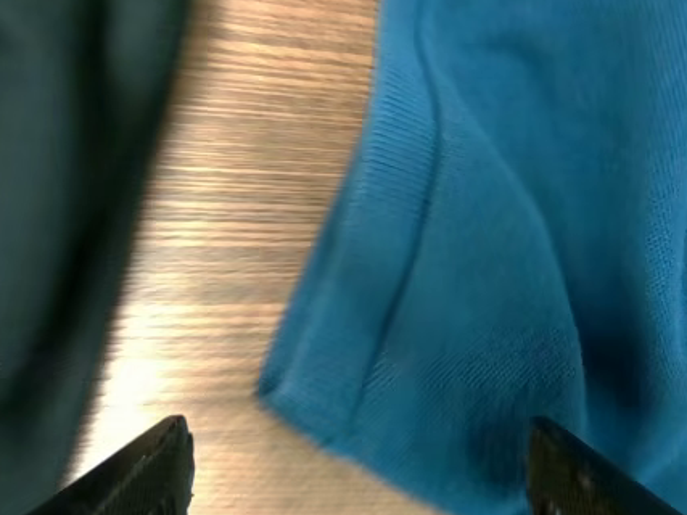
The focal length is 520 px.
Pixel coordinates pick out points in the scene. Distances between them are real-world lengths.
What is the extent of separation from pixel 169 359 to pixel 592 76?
12.5 centimetres

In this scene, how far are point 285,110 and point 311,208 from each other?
27 mm

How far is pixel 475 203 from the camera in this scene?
0.410ft

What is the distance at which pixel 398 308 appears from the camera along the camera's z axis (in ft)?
0.409

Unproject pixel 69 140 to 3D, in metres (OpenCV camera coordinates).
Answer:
(-0.054, -0.023, 0.105)

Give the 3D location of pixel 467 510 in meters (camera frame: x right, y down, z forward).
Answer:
(0.031, 0.064, 0.129)

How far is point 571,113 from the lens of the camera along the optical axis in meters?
0.128

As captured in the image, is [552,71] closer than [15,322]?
No

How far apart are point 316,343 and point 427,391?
0.030m

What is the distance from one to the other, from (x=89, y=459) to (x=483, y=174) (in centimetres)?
11.8

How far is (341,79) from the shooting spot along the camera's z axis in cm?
14.2

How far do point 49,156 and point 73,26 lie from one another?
2.7 centimetres

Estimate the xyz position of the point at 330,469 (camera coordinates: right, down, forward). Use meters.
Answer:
(-0.003, 0.056, 0.139)

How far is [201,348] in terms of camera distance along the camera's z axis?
134 millimetres

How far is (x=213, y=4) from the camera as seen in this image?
13.6cm

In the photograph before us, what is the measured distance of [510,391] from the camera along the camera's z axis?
128 mm

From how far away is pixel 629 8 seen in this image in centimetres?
11.6

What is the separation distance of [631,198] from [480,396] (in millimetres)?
61

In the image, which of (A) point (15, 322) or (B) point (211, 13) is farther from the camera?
(B) point (211, 13)

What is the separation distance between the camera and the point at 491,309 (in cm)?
12.7
